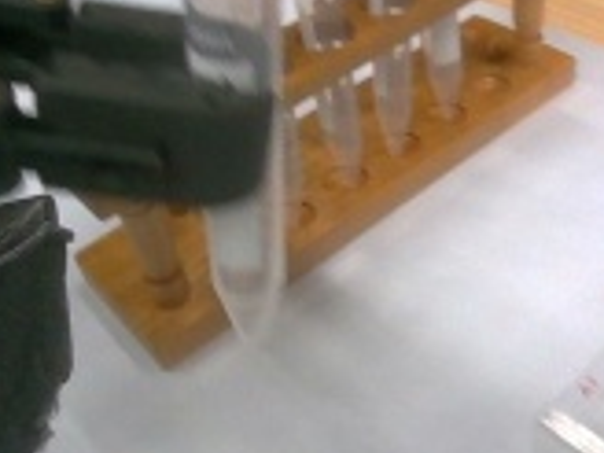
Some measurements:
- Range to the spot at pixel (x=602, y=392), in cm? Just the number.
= 18.7
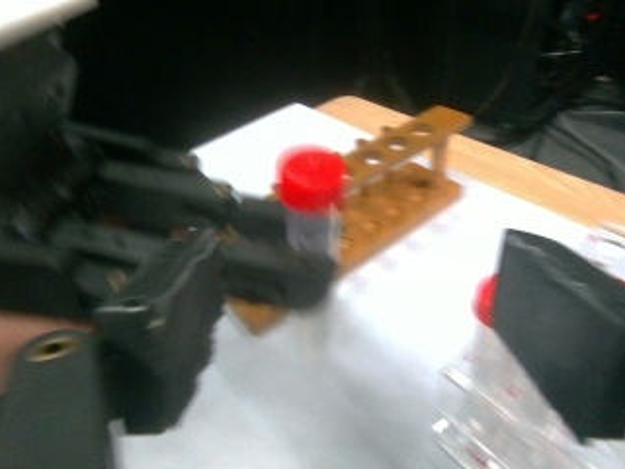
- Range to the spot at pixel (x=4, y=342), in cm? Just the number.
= 13.5
